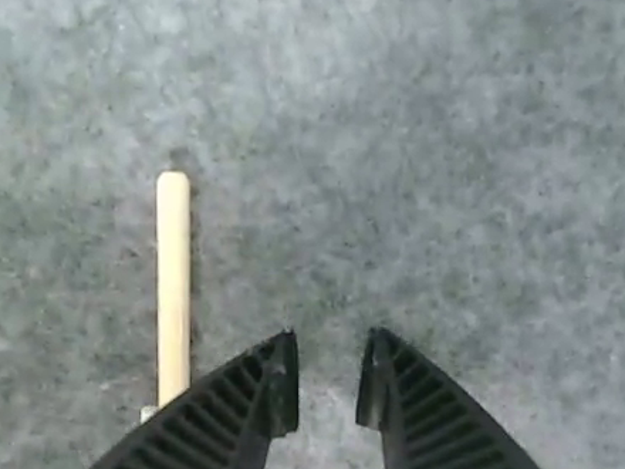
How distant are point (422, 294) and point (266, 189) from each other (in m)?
0.035

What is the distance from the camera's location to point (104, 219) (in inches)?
4.96

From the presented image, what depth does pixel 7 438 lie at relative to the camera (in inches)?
5.41

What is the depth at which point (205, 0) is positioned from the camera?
0.116m

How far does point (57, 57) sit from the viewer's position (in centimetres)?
12.2

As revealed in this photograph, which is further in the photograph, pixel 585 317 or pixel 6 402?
pixel 6 402

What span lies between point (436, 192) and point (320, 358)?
0.039m

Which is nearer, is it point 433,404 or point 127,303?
point 433,404

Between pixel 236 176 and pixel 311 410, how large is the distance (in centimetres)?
4.7

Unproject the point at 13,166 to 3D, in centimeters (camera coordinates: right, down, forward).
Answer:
(-5.7, -1.3, 12.7)

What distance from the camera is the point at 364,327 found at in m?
0.120

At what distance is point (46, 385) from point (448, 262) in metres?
0.085

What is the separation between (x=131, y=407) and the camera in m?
0.132

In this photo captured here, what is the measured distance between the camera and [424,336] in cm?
11.9

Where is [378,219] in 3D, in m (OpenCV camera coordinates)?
(0.012, -0.003, 0.117)

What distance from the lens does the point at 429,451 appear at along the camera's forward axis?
9.5 cm

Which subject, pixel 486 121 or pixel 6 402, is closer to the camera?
pixel 486 121

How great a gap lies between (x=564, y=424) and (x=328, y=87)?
0.246 ft

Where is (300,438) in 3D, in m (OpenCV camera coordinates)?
(-0.002, 0.040, 0.125)

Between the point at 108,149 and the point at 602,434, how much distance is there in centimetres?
10.6

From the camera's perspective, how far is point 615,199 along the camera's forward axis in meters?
0.109
